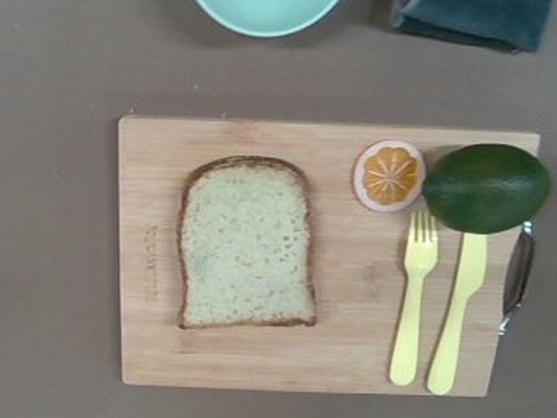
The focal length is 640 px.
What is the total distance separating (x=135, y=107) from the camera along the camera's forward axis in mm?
501

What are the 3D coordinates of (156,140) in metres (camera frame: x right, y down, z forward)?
(-0.097, -0.054, 0.495)

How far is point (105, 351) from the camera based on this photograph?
55.6cm

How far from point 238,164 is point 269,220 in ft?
0.171

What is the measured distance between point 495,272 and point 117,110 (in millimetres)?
340

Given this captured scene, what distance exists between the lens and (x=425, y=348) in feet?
1.860

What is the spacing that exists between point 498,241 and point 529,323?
0.308 feet

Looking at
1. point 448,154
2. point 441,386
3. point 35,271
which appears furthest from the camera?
point 441,386

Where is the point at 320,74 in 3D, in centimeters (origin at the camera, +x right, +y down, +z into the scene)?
(3.1, -10.4, 50.9)

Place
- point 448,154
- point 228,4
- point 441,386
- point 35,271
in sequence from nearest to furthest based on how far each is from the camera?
point 228,4, point 448,154, point 35,271, point 441,386

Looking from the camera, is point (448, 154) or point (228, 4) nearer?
point (228, 4)

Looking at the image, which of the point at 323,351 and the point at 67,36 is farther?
the point at 323,351

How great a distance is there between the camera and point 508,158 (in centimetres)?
47.3

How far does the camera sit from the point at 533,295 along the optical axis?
1.893 feet

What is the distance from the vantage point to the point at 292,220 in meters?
0.514

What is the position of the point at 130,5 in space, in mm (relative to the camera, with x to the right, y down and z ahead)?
(-113, -154, 480)

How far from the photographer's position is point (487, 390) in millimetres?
600

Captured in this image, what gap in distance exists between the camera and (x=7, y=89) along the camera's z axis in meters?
0.486

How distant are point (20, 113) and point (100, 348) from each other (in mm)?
218

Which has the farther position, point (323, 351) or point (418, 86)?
point (323, 351)

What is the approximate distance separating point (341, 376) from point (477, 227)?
18.4 centimetres

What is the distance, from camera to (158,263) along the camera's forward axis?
0.524 metres

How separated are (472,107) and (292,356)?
25.4 centimetres
